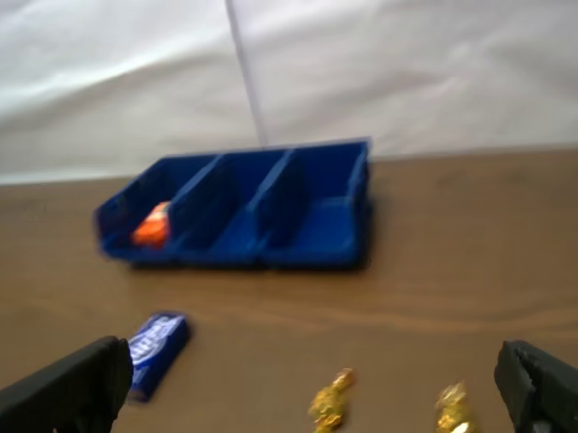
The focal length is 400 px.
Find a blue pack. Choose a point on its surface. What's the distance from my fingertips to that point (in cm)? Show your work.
Where the fingertips would meet: pixel (319, 341), depth: about 9.9 cm
Blue pack: pixel (158, 342), depth: about 32.0 cm
Forward = object depth - fingertip depth = 32.0 - 9.9 = 22.1 cm
Right of the fingertips: about -13.0 cm
Down from the fingertips: about 6.9 cm
Total distance = sqrt(forward^2 + right^2 + down^2) = sqrt(22.1^2 + (-13.0)^2 + 6.9^2) = 26.6 cm
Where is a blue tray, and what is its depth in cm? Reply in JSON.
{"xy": [267, 208], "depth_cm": 39.3}
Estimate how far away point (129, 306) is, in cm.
40.8
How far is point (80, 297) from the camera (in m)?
0.44
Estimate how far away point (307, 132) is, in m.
0.59
